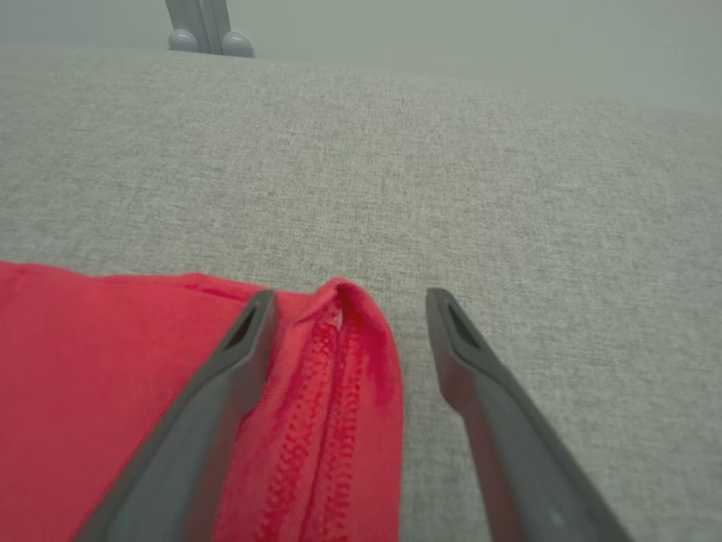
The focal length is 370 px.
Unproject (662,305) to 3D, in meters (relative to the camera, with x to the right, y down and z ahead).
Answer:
(0.103, 0.012, 0.132)

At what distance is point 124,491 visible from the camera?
0.053 m

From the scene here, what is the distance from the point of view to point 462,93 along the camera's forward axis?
0.199 metres

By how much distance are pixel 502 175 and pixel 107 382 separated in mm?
159

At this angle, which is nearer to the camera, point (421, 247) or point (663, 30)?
point (421, 247)

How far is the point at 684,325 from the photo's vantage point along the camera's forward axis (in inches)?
5.07

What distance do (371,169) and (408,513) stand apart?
0.390 ft

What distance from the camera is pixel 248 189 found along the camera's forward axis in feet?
0.457

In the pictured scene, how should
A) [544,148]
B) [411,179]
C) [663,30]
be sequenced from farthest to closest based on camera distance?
1. [663,30]
2. [544,148]
3. [411,179]

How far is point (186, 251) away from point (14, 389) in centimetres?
5.8

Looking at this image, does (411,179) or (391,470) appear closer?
(391,470)

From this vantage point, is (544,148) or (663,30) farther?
(663,30)

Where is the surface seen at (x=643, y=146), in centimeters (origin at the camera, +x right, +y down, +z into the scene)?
(13.9, -6.1, 18.9)

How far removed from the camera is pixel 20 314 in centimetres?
9.8

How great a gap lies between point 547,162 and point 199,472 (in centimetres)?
17.7

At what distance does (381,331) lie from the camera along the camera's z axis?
109 mm

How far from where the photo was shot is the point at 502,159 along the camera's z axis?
16.8 centimetres

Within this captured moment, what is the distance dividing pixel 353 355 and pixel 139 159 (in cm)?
11.6

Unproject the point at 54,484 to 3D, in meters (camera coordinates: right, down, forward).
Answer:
(-0.070, 0.049, 0.078)

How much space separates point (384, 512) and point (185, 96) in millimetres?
186

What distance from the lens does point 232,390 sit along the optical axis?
2.95 inches

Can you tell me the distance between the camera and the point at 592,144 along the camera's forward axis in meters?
0.183

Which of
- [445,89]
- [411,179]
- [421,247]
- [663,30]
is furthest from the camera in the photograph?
[663,30]
